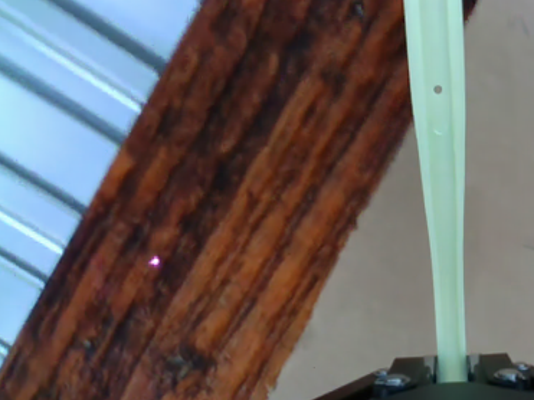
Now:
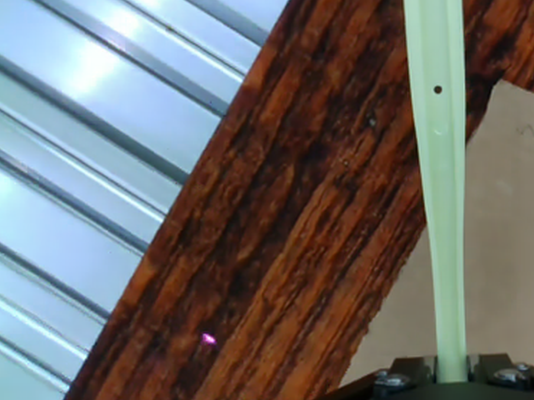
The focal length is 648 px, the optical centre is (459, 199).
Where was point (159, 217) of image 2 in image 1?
[135, 106]
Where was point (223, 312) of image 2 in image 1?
[207, 206]
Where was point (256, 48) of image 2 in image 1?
out of view
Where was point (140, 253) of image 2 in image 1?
[117, 143]
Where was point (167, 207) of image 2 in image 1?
[144, 95]
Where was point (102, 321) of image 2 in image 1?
[75, 212]
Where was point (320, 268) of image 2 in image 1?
[306, 162]
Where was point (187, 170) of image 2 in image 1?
[164, 55]
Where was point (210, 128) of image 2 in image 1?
[188, 10]
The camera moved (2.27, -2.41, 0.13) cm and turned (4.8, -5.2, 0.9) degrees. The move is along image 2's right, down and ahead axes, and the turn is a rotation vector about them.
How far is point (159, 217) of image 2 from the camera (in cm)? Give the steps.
Same point in image 1: (135, 106)
Lens distortion: small
Corrected for the turn = (135, 106) rotated by (-4.8, 5.2, -0.9) degrees = (207, 168)
Parallax in y = 168 - 217 = -49 px
Pixels from centre = 168 - 199 = -31 px
Depth = (focal length · move down - pixels from centre · move ahead) / parallax = (648 · (-2.41) - (-31) · 0.13) / (-49) = (-1561.68 - (-4.03)) / (-49) = -1557.65 / (-49) = 31.8 cm
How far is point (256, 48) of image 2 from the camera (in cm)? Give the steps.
Same point in image 1: out of view, so can't triangulate
Depth by eye ≈ 31.4 cm
